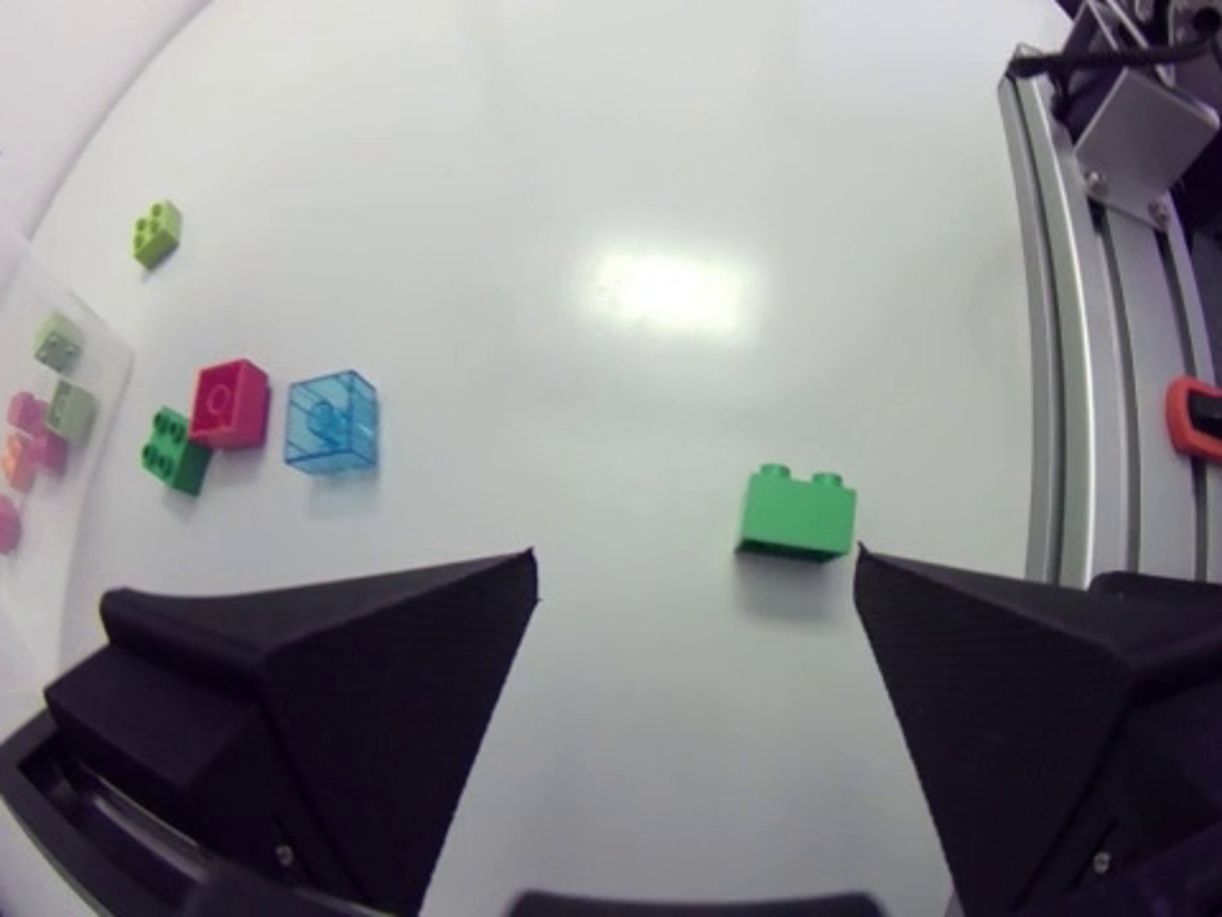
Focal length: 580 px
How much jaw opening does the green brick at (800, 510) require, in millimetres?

22 millimetres

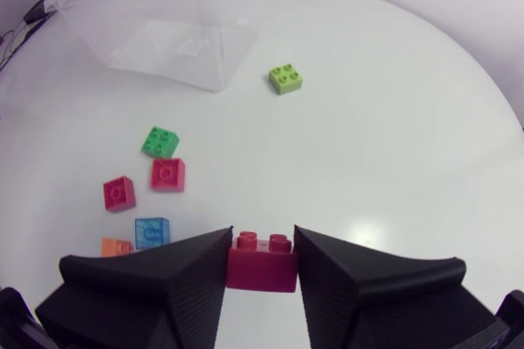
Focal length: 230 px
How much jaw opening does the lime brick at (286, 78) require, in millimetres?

34 millimetres

